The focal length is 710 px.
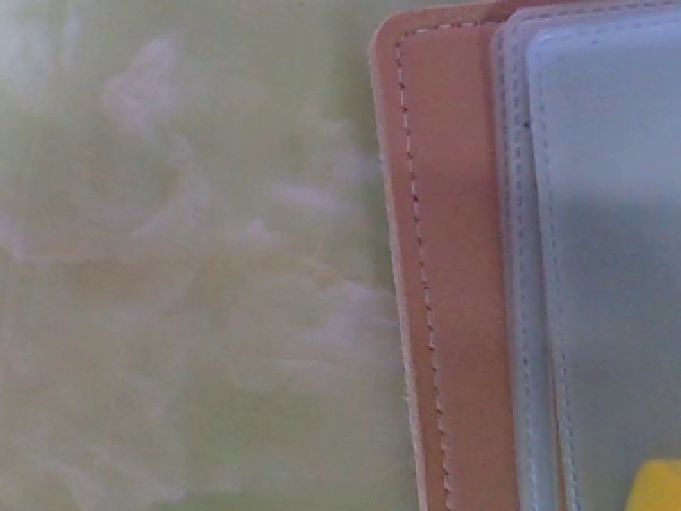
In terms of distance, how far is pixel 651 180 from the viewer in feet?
0.30

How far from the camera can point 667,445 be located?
3.85 inches

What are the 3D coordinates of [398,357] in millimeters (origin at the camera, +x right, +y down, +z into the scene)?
(8, 15, 104)

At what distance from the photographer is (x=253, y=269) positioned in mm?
103

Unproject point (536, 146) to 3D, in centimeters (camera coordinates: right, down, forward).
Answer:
(2.5, -1.4, 9.1)

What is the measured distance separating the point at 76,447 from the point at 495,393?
0.203 feet

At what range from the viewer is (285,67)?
10.1cm

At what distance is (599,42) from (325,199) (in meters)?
0.04

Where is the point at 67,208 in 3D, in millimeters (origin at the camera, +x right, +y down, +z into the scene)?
(-41, -7, 102)

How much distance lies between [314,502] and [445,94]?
0.201ft

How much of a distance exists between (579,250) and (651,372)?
0.064ft

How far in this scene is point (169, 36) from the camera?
10.0 centimetres

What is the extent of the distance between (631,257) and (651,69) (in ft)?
0.08

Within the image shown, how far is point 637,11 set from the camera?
88 millimetres

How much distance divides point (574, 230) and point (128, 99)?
0.07 metres

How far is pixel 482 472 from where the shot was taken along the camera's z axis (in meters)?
0.10

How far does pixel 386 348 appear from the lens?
10.4 centimetres

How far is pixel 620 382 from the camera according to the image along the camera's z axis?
9.7 cm
